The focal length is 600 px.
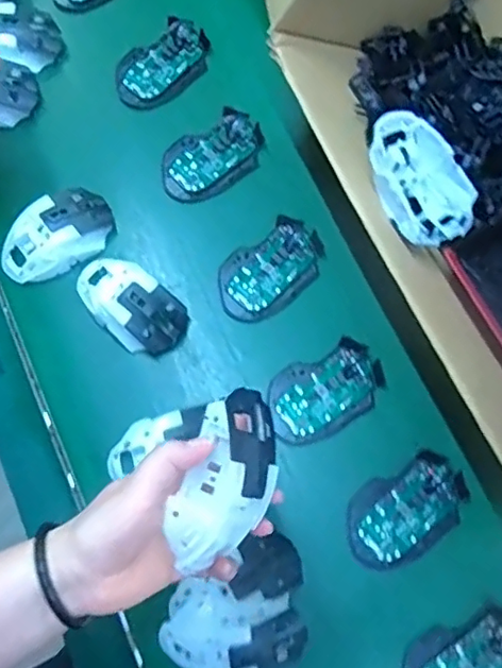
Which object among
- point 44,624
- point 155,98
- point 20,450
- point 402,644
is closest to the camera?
point 44,624

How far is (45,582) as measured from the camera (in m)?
0.323

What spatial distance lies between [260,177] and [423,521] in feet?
1.247

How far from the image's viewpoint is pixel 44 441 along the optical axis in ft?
1.853

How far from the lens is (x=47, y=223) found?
58.5 cm

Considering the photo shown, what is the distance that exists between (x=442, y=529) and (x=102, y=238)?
42.3 cm

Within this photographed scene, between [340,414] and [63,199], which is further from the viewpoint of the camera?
[63,199]

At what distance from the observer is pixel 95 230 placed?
1.955 feet

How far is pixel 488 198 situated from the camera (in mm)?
527

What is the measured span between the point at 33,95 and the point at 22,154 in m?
0.067

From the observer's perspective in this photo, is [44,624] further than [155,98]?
No

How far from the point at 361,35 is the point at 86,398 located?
17.63 inches

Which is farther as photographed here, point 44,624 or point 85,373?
point 85,373

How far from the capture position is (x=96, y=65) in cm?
69.9

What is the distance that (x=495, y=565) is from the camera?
510 millimetres

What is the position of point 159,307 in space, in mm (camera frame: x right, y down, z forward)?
(-87, -25, 572)

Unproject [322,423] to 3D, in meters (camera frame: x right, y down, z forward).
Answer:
(0.066, 0.082, 0.552)

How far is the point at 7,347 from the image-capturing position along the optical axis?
0.589m

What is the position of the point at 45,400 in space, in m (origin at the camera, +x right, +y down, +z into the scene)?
(-0.196, 0.064, 0.577)

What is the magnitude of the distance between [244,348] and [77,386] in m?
0.164

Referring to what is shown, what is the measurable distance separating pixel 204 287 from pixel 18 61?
321 mm

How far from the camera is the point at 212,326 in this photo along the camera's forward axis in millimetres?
591

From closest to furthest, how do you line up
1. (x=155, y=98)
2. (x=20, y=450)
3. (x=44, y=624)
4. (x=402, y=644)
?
(x=44, y=624), (x=402, y=644), (x=20, y=450), (x=155, y=98)
